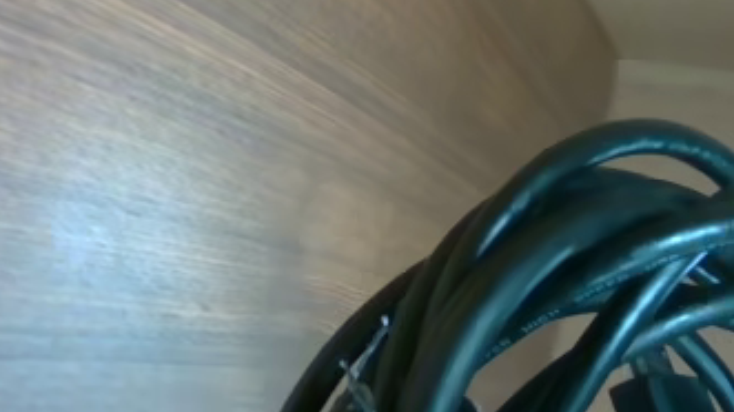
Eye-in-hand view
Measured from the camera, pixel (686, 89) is 34.0 inches away.
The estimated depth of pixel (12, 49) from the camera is 10.9 inches.
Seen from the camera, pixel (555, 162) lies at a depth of 4.5 inches.
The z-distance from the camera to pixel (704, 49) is 32.0 inches.
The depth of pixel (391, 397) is 3.6 inches.
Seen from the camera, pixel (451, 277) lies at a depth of 4.2 inches.
